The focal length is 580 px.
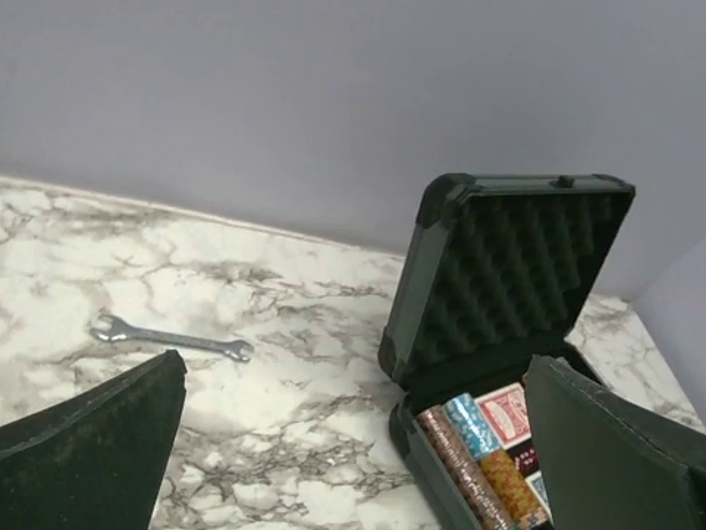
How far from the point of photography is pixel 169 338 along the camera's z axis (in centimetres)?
56.1

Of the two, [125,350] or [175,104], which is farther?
[175,104]

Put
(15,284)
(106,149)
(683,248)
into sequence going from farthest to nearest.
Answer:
(683,248) > (106,149) > (15,284)

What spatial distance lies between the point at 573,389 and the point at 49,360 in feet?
1.61

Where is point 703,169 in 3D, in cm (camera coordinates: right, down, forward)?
(50.2, -13.7, 80.5)

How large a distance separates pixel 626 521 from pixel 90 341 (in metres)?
0.52

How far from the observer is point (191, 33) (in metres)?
0.55

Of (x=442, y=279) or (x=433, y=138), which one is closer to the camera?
(x=442, y=279)

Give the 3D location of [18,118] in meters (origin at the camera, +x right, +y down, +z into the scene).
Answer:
(-0.329, -0.144, 0.584)

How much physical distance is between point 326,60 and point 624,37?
32.8 cm

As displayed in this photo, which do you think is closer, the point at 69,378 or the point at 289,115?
the point at 69,378

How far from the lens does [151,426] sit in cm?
13.1

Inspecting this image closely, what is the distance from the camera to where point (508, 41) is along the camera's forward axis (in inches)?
23.94

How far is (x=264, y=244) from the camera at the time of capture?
71.0 centimetres

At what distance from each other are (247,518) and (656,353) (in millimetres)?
760

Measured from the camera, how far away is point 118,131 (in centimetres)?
61.1

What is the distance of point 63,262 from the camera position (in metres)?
0.57

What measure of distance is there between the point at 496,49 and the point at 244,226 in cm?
35.4

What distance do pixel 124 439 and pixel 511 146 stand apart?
2.197 feet

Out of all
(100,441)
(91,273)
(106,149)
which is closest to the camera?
(100,441)

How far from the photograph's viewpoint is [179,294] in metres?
0.60

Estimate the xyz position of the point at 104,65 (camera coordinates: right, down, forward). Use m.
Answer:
(-0.233, -0.187, 0.559)

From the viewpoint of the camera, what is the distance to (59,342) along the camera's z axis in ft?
1.68
